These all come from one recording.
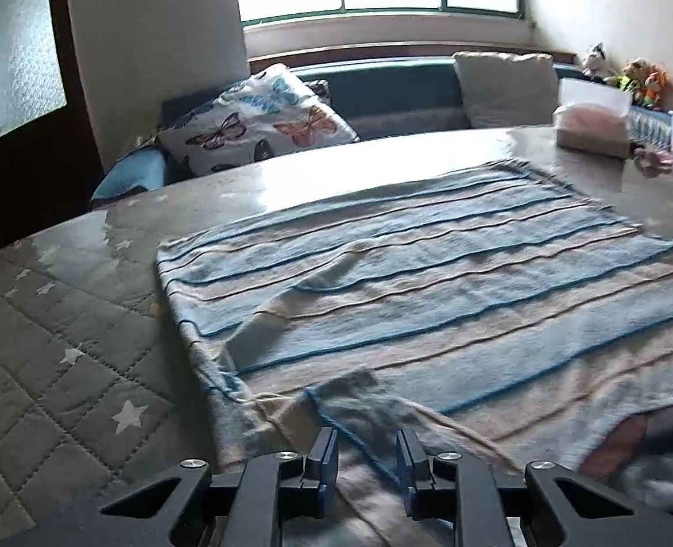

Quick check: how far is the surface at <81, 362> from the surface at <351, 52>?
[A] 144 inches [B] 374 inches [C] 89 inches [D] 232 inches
C
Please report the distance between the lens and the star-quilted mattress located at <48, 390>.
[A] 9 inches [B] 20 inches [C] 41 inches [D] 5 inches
A
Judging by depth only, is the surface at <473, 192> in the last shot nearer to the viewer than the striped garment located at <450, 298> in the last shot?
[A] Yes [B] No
B
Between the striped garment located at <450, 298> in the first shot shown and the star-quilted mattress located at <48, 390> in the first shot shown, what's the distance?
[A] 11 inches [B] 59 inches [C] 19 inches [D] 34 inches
A
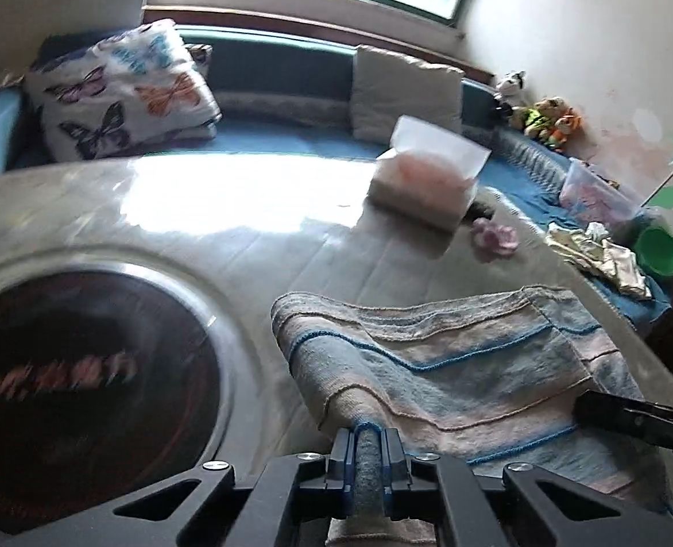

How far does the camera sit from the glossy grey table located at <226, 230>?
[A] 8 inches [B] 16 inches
B
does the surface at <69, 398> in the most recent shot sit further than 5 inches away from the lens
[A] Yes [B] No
A
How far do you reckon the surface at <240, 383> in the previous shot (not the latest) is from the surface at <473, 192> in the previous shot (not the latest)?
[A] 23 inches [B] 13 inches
B
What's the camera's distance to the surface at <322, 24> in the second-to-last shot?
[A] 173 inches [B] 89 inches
B
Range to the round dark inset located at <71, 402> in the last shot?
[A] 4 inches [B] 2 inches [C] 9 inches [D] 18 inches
C
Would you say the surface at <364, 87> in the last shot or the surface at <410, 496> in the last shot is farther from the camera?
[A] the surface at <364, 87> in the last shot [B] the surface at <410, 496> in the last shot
A
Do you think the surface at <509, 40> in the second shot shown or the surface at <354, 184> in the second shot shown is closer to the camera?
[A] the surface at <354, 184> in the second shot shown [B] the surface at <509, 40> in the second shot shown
A
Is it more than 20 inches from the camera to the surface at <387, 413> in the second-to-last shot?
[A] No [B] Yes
A
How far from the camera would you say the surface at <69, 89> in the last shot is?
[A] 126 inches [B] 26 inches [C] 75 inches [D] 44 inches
D
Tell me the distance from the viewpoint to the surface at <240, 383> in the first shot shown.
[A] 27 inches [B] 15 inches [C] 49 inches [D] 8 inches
D
